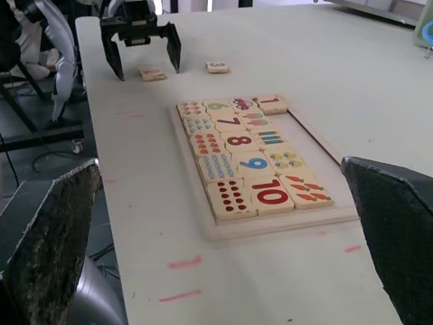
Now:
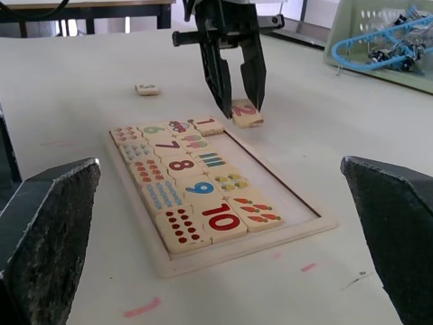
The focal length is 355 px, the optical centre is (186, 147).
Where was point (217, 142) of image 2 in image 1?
[278, 121]
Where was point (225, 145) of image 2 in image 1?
[286, 124]
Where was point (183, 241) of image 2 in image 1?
[229, 209]
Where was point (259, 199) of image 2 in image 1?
[312, 179]
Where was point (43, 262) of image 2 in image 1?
on the gripper
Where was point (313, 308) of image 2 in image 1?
[347, 285]
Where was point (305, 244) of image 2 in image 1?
[351, 227]
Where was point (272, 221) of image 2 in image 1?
[321, 200]
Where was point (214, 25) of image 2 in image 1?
moved
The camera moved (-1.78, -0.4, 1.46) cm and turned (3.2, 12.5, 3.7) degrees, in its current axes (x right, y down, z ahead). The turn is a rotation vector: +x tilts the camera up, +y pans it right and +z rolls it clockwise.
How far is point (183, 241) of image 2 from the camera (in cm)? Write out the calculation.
Match in image 1: (229, 209)
Lens distortion: small
Without the rotation = (229, 209) rotated by (-3.2, -12.5, -3.7) degrees = (156, 229)
Parallax in x = 156 - 183 = -27 px
Pixels from centre = 156 - 186 = -30 px
Depth = (focal length × move right - pixels from centre × move ahead) / parallax = (355 × (-1.78) - (-30) × 1.46) / (-27) = (-631.9 - (-43.8)) / (-27) = -588.1 / (-27) = 21.8 cm
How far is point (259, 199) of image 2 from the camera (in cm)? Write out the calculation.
Match in image 1: (312, 179)
Lens distortion: small
Without the rotation = (312, 179) rotated by (-3.2, -12.5, -3.7) degrees = (233, 192)
Parallax in x = 233 - 259 = -26 px
Pixels from centre = 233 - 186 = 47 px
Depth = (focal length × move right - pixels from centre × move ahead) / parallax = (355 × (-1.78) - 47 × 1.46) / (-26) = (-631.9 - 68.62) / (-26) = -700.52 / (-26) = 26.9 cm
